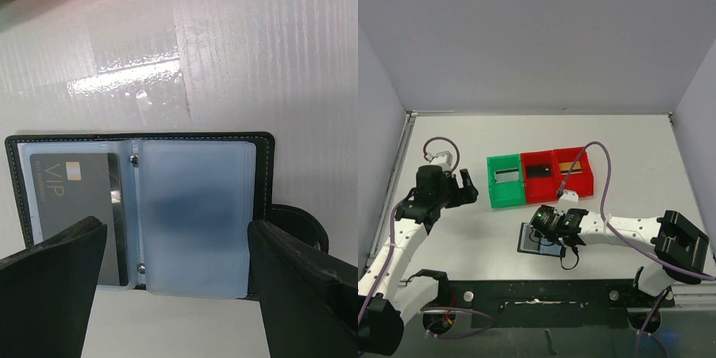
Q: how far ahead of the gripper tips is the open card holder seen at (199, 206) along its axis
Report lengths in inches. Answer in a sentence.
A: That'd be 1.1 inches.
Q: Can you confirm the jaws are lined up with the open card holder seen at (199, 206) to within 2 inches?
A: yes
